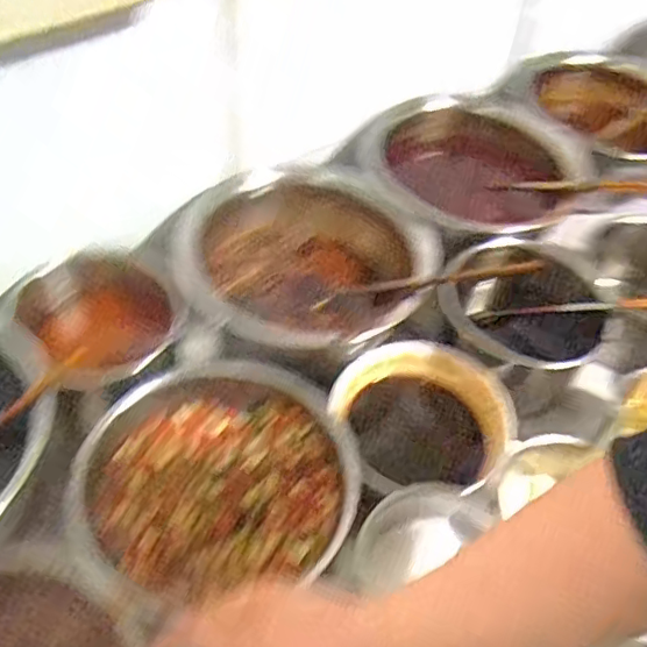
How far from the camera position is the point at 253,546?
0.59 m

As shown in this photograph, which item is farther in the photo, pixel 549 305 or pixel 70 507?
pixel 549 305

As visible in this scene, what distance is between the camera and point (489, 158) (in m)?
0.91

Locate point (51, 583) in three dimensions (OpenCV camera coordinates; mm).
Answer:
(-208, 199, 499)

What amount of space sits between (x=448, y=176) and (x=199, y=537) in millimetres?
628

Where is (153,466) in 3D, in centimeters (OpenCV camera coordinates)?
(-16.0, 13.4, 61.1)

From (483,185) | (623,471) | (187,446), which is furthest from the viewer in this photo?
(483,185)

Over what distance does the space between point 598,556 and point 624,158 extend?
25.01 inches

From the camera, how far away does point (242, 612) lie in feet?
1.26

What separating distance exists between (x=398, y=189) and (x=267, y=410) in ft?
0.95

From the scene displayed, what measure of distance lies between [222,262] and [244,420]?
0.681ft

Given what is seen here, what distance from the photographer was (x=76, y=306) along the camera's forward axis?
2.171ft

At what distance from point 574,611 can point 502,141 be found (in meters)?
0.67

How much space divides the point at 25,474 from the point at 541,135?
72.0 cm

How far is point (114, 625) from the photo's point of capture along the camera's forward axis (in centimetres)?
48.8

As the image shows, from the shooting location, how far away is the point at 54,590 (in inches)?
19.58

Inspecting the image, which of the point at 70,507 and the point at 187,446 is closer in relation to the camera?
the point at 70,507

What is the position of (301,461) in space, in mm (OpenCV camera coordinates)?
(-21, 135, 638)

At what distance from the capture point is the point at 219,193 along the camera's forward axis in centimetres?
70.9

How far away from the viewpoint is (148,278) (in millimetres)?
696

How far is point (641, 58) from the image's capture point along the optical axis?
38.35 inches

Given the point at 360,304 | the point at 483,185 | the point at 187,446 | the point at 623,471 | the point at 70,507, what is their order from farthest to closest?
the point at 483,185 → the point at 360,304 → the point at 187,446 → the point at 70,507 → the point at 623,471
